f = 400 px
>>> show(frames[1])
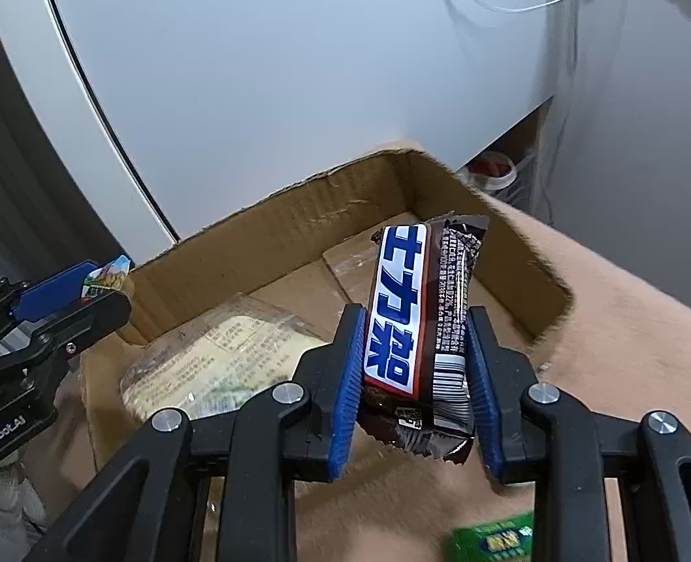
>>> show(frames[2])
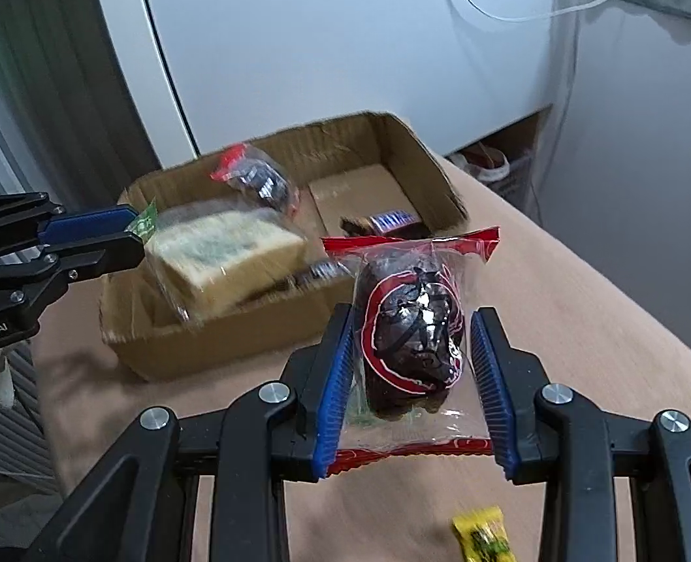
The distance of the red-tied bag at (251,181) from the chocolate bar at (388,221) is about 11 cm.
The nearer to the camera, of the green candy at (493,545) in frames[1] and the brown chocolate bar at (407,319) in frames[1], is the brown chocolate bar.
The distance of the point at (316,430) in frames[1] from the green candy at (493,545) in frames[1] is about 15 cm.
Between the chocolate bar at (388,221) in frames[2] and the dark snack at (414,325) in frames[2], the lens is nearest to the dark snack.
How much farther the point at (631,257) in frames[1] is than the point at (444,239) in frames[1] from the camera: 54 cm.
